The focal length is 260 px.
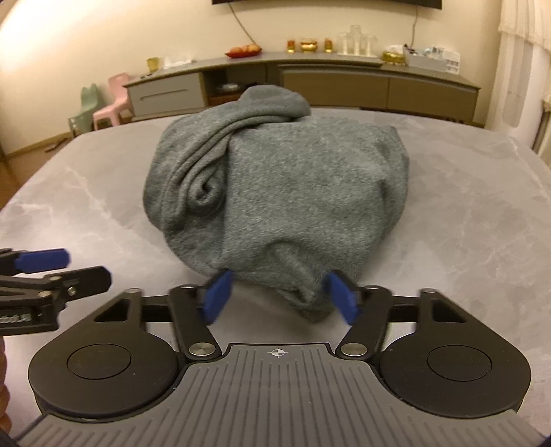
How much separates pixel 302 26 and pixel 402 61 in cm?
66.4

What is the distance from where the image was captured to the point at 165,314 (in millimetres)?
80

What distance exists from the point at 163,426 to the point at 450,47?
6.530 ft

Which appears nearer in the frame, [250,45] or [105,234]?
[105,234]

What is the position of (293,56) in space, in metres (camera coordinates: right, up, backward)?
(0.066, 0.959, -1.284)

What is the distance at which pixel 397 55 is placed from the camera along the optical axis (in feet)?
4.00

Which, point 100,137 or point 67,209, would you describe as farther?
point 100,137

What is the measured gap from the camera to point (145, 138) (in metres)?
0.53

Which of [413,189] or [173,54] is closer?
[413,189]

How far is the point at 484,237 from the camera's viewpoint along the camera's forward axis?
0.838ft

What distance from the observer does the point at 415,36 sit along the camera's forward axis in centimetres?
117.2

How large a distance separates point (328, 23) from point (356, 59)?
1.215 feet

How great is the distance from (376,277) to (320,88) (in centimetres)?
127.5

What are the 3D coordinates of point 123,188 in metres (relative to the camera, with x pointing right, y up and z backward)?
(-0.281, 0.057, -0.392)

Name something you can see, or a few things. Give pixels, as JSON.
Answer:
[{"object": "garment", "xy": [292, 192]}]

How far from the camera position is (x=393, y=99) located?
3.943 ft

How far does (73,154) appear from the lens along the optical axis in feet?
1.85

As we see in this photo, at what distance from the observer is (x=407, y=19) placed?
1.10 m
